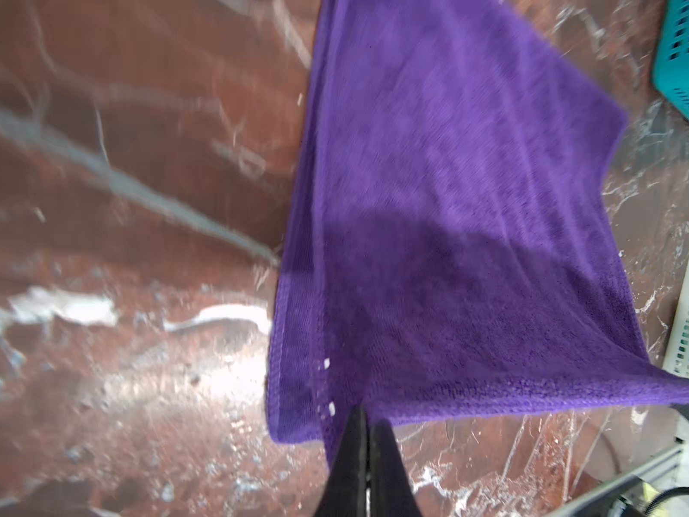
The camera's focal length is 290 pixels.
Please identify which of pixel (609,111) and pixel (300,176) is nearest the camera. Pixel (300,176).
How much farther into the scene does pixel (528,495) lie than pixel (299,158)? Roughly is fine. 15 centimeters.
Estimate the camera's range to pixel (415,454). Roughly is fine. 23 centimeters.
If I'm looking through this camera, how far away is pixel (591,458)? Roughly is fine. 37 centimeters.
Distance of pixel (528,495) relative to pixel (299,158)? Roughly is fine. 41 centimeters.
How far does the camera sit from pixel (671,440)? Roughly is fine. 51 centimeters.
